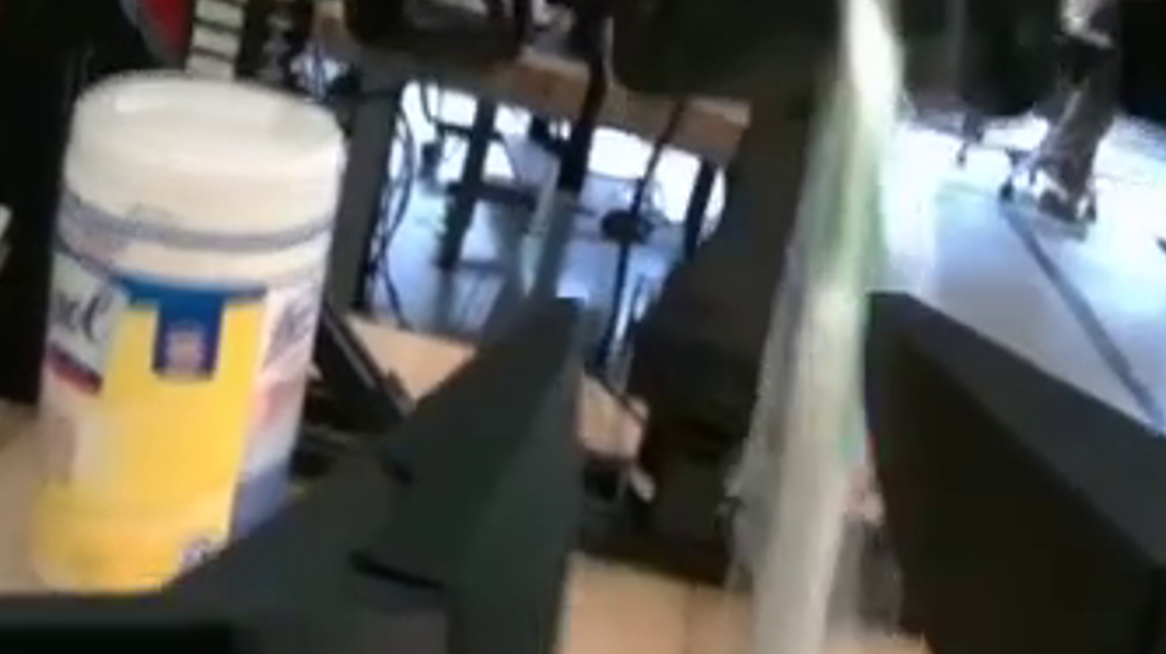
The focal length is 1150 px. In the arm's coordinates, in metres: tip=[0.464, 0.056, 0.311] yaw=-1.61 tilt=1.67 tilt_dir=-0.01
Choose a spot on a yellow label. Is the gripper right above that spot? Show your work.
Yellow label: at (190, 330)
Where the gripper would land: below the picture
Error right in the picture: about -0.149 m
Error up in the picture: about 0.296 m
Picture right, in the arm's axes = (cos(yaw), sin(yaw)) = (cos(-1.61), sin(-1.61)) = (-0.039, -0.999)
Picture up, in the arm's axes = (-sin(yaw), cos(yaw)) = (0.999, -0.039)
Move = error right * picture right + error up * picture up = -0.149 * (-0.039, -0.999) + 0.296 * (0.999, -0.039) = (0.302, 0.137) m
New position = tip + move = (0.464, 0.056) + (0.302, 0.137) = (0.766, 0.193) m
Distance to move = sqrt(0.302^2 + 0.137^2) = 0.332 m
Lined up (within 0.02 m)? 0.332 >= 0.02, so no
